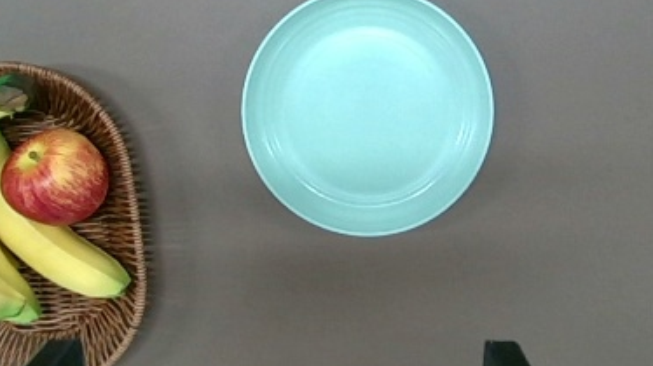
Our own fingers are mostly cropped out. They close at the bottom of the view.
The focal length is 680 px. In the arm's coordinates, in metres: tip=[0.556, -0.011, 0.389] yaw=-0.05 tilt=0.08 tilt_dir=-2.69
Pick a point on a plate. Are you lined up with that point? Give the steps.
Plate: at (367, 96)
Going straight down, the gripper lands at: (351, 114)
Error right in the picture: about 0.012 m
Error up in the picture: about 0.014 m
Picture right, in the arm's axes = (cos(yaw), sin(yaw)) = (cos(-0.05), sin(-0.05)) = (0.999, -0.050)
Picture up, in the arm's axes = (-sin(yaw), cos(yaw)) = (0.050, 0.999)
Move = error right * picture right + error up * picture up = 0.012 * (0.999, -0.050) + 0.014 * (0.050, 0.999) = (0.013, 0.013) m
New position = tip + move = (0.556, -0.011) + (0.013, 0.013) = (0.569, 0.002) m
Distance to move = sqrt(0.013^2 + 0.013^2) = 0.018 m
Lined up (within 0.02 m)? 0.018 < 0.02, so yes
